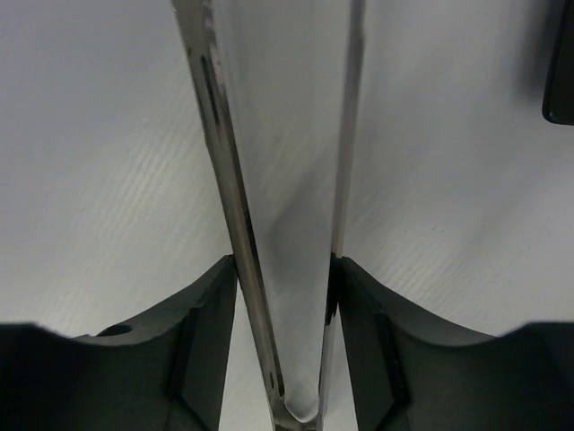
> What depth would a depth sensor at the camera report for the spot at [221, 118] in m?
0.147 meters
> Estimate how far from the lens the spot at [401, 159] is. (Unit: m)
0.149 meters
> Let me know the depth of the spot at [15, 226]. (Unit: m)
0.162 meters
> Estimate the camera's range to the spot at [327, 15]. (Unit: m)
0.135 meters
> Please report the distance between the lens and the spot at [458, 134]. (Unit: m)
0.146 meters
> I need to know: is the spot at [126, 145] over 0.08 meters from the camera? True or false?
true
